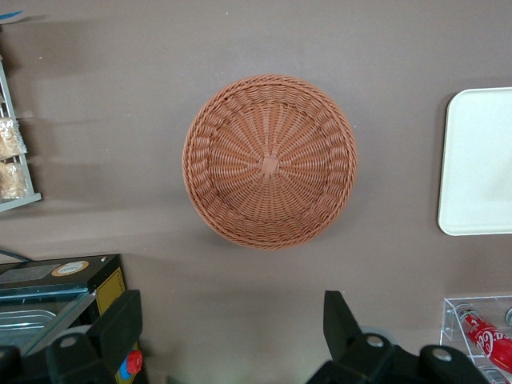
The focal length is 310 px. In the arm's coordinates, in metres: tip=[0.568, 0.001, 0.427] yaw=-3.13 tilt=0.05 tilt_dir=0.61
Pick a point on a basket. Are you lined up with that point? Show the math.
Basket: pixel (270, 162)
Spot straight below the gripper: (259, 181)
Offset right in the image ~ 0.019 m
Offset up in the image ~ 0.034 m
Image right, in the arm's axes = (cos(yaw), sin(yaw)) = (cos(-3.13), sin(-3.13)) = (-1.000, -0.012)
Image up, in the arm's axes = (-sin(yaw), cos(yaw)) = (0.012, -1.000)
Move = offset right * image right + offset up * image up = 0.019 * (-1.000, -0.012) + 0.034 * (0.012, -1.000) = (-0.019, -0.034) m
Goal = tip + move = (0.568, 0.001) + (-0.019, -0.034) = (0.549, -0.033) m
Distance to move = sqrt((-0.019)**2 + (-0.034)**2) = 0.039 m
Lined up (within 0.02 m)? 0.039 >= 0.02, so no
